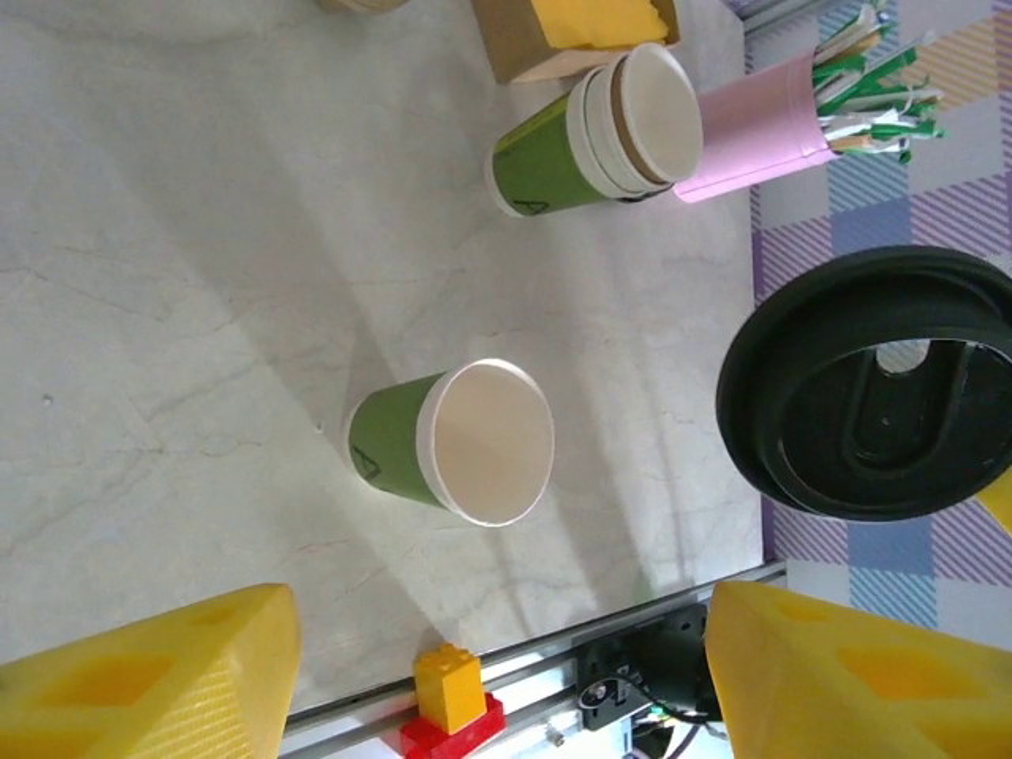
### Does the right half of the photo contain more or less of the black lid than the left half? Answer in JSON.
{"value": "more"}

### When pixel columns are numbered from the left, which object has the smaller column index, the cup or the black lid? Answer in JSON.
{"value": "the cup"}

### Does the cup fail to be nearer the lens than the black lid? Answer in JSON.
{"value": "yes"}

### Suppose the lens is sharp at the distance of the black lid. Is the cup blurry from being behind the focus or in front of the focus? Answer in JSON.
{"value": "behind the focus"}

